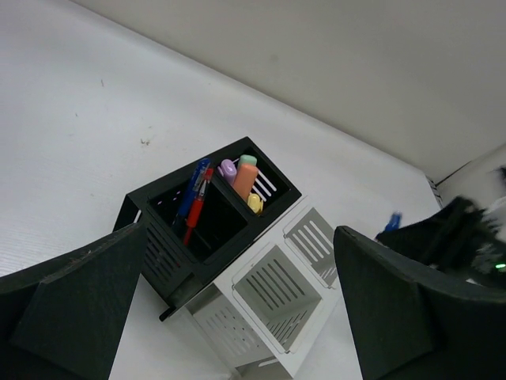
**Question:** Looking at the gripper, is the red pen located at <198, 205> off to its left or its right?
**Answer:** left

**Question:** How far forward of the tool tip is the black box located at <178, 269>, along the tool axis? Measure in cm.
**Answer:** 4.7

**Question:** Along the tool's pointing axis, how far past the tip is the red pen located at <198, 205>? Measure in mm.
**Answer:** 116

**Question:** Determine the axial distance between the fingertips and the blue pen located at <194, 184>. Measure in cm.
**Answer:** 12.6

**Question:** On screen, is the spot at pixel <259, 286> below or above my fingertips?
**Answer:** Below.

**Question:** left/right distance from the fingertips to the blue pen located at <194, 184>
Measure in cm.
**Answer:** 5.2 to the left

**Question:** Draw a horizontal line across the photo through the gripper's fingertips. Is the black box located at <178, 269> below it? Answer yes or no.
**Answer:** Yes.

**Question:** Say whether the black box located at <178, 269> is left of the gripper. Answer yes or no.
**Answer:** Yes.

